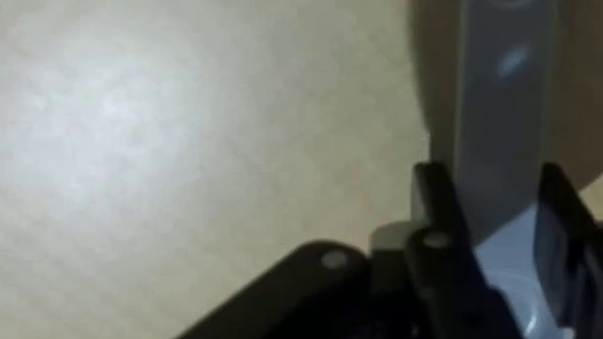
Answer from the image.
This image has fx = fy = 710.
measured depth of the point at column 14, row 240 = 19.7cm
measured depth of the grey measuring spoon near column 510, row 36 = 14.4cm
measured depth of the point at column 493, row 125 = 15.1cm
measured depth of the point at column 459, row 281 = 11.1cm
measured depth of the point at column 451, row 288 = 10.5cm
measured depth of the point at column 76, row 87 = 17.5cm
